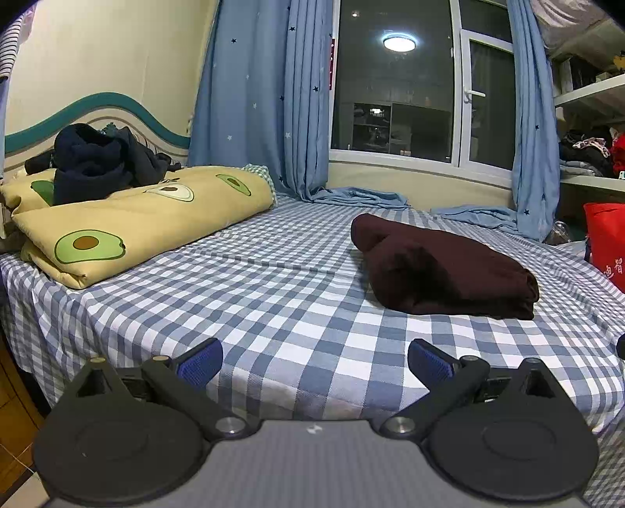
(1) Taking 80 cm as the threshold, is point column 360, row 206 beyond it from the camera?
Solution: Yes.
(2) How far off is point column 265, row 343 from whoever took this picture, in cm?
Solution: 29.7 cm.
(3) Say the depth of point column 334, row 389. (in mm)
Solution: 249 mm.
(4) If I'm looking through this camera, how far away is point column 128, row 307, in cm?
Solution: 33.0 cm.
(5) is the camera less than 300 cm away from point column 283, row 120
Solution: Yes.
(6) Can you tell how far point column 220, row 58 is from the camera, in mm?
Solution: 1479 mm.
